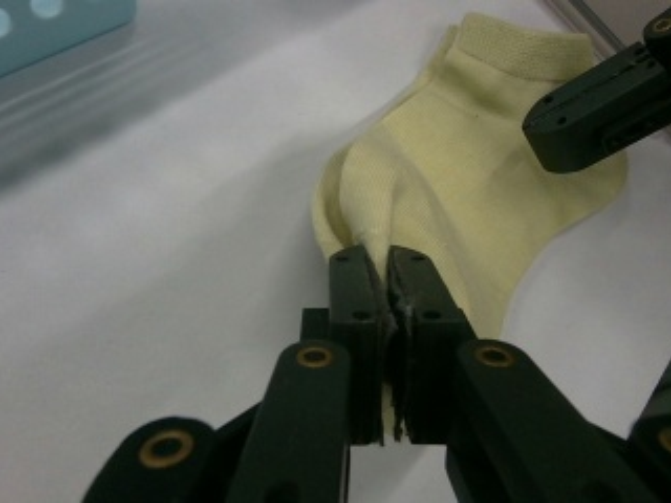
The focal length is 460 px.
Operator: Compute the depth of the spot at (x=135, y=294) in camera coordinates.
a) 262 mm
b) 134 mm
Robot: b)
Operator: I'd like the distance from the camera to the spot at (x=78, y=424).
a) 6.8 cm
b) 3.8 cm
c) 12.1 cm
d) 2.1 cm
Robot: c)
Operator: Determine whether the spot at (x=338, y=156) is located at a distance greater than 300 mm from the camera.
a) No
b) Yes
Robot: a)
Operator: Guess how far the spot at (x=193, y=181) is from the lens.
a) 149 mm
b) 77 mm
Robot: a)
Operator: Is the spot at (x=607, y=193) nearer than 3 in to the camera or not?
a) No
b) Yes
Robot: a)
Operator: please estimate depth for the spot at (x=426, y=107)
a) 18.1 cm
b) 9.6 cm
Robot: a)
